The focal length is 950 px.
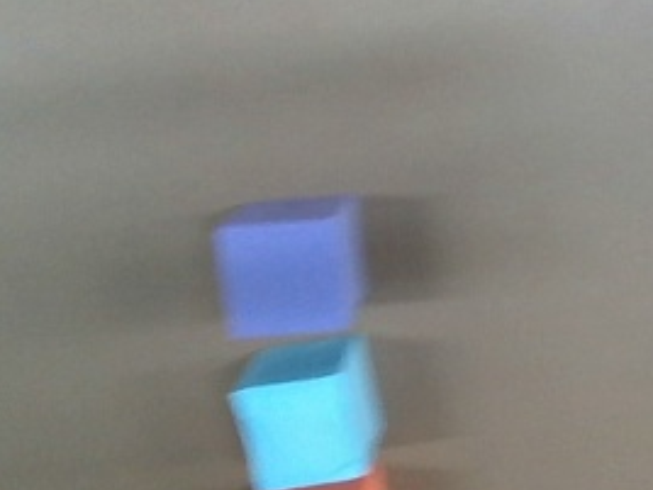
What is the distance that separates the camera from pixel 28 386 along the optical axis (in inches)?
24.19

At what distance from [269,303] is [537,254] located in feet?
0.497

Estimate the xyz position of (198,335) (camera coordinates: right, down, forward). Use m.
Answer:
(-0.073, 0.052, 0.584)

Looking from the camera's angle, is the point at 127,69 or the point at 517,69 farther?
the point at 127,69

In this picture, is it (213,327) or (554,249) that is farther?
(213,327)

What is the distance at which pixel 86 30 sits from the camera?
1.789 ft

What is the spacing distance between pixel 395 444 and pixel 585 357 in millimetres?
127

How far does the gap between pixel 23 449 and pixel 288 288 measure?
0.229 metres

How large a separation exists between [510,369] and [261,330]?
14.9cm

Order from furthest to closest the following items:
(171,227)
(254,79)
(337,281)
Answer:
(171,227) > (254,79) > (337,281)

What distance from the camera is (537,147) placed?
51.3 centimetres

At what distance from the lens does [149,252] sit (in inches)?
22.65

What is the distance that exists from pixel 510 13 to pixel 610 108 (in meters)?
0.076

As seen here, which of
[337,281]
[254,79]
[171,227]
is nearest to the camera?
[337,281]

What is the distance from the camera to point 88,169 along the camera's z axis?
1.864 ft

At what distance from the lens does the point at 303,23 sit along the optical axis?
0.520 metres

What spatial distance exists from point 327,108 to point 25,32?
17.1 cm

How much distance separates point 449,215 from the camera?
0.534m

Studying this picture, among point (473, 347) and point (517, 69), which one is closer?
point (517, 69)

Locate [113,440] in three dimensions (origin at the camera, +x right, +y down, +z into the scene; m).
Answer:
(-0.126, 0.118, 0.614)

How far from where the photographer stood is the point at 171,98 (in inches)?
21.53

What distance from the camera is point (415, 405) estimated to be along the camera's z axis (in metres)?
0.570

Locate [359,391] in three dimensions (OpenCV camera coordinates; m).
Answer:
(0.020, 0.083, 0.547)
